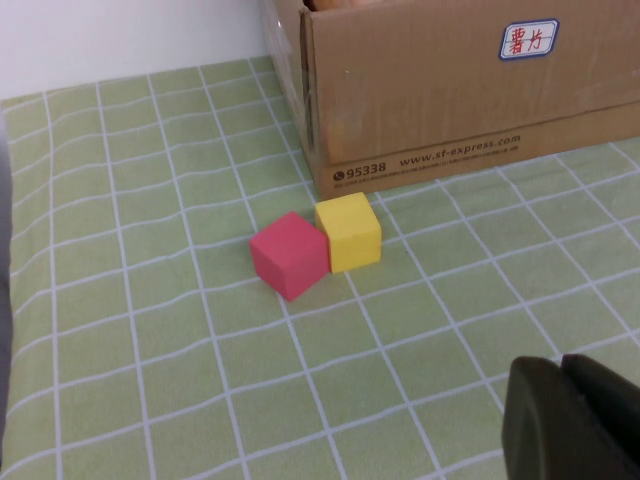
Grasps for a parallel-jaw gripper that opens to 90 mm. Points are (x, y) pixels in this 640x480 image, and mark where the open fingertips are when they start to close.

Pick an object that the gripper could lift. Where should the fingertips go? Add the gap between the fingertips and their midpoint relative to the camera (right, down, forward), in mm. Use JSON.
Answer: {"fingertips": [[265, 295], [388, 253]], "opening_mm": 90, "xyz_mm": [8, 18, 407]}

